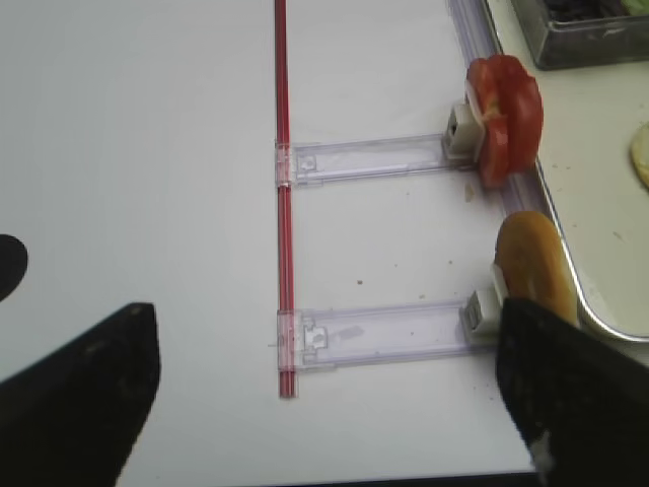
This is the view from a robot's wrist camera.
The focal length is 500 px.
- Compute the depth of point (107, 255) in camera coordinates. I need it in cm.
= 37.2
- Estimate how far from the lens point (591, 152) is. I need it in cm.
= 37.9
- how much behind point (490, 404) is point (520, 175)
I need it in cm.
= 25.7
- how far away is point (107, 255) from point (542, 119)
I need it in cm.
= 31.6
- How far off is point (269, 258) from whoever took this picture (cm)?
= 36.0
- In the actual world, point (256, 290) is how far from point (490, 404) (cm)?
= 25.5
